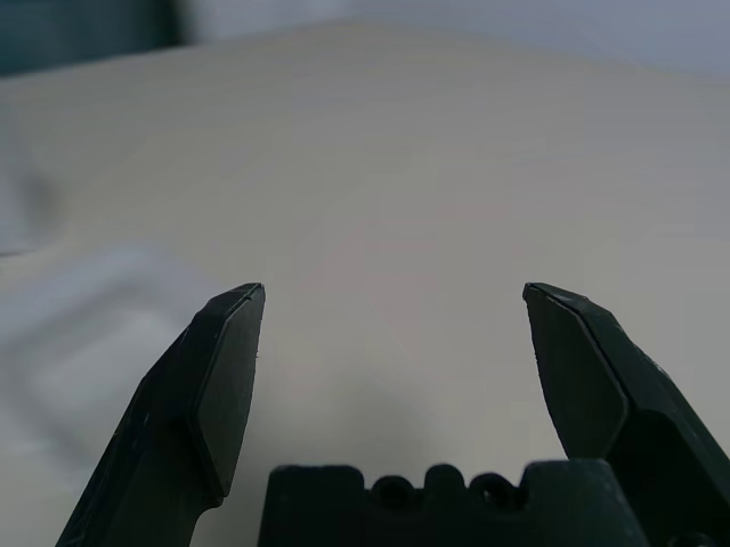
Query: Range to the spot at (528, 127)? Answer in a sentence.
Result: The estimated depth of the spot at (528, 127) from the camera is 58.0 cm.
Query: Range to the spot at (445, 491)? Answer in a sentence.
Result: The estimated depth of the spot at (445, 491) from the camera is 6.1 cm.
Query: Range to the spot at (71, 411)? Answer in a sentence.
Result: The estimated depth of the spot at (71, 411) from the camera is 21.0 cm.
